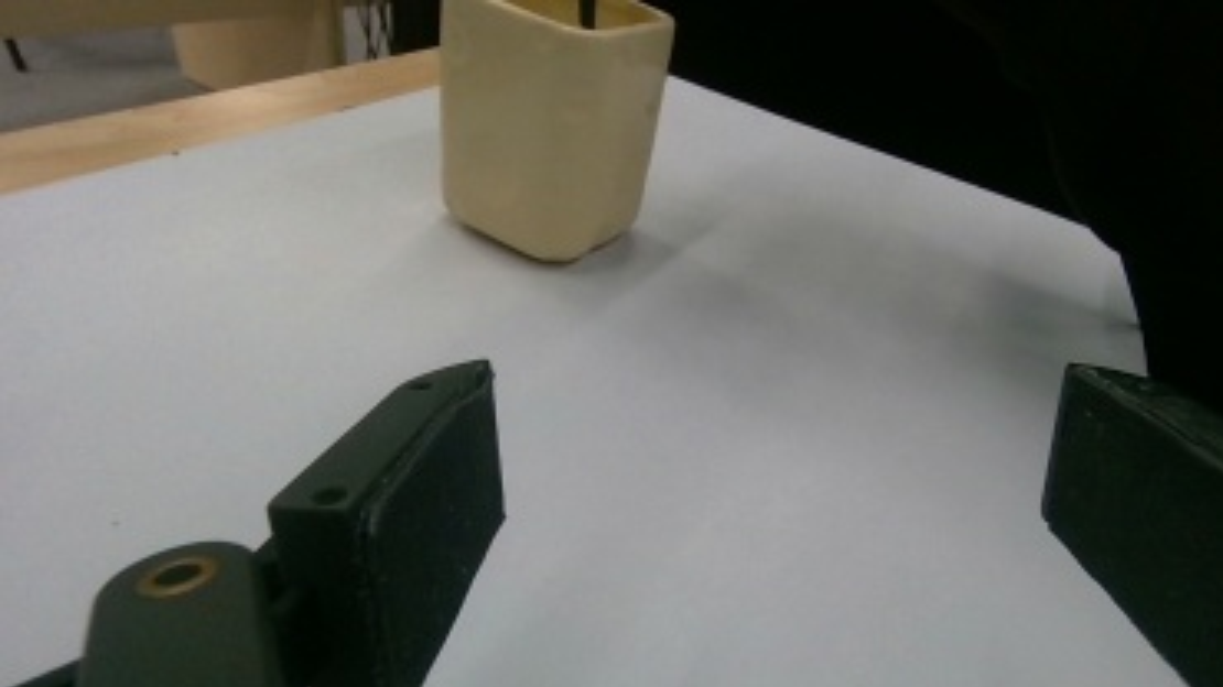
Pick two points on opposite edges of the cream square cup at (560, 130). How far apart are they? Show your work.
Actual span ~ 9.8 cm
Edge pixels: (441, 130), (652, 130)
Span in the image = 652 - 441 = 211 px
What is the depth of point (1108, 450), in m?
0.088
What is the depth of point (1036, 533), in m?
0.281
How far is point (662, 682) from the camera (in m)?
0.202
